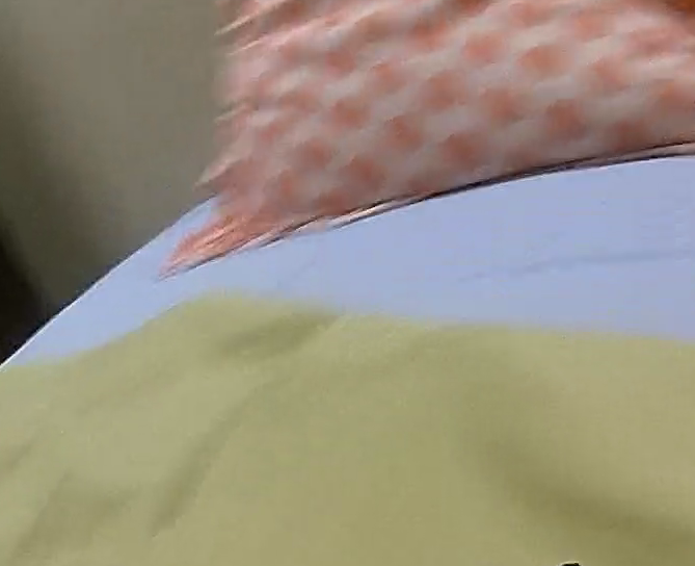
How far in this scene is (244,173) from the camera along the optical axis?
550 millimetres

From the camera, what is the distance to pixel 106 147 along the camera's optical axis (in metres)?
0.905

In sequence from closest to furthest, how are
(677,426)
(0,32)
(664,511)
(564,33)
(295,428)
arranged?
1. (664,511)
2. (677,426)
3. (295,428)
4. (564,33)
5. (0,32)

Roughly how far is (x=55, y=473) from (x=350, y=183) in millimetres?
297

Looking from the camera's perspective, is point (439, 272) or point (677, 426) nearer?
point (677, 426)

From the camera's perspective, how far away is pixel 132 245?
979 mm

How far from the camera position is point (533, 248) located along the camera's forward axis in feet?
1.055

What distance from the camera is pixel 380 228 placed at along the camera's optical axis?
0.432m

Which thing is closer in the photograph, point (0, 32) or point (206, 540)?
point (206, 540)

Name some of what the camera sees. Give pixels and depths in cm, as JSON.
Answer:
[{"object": "folded pants", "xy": [446, 522], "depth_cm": 17.8}]

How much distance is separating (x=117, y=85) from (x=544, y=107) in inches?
25.33

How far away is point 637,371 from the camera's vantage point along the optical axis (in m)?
0.199

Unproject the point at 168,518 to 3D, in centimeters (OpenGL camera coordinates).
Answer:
(-7.0, -9.0, -23.0)

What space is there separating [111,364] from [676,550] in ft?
1.092

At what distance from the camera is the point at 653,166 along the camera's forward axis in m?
0.361

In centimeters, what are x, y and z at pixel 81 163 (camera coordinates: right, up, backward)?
(-41.4, 20.2, -94.4)

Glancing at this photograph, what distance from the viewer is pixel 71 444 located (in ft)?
1.020

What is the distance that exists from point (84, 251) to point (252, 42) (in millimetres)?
636
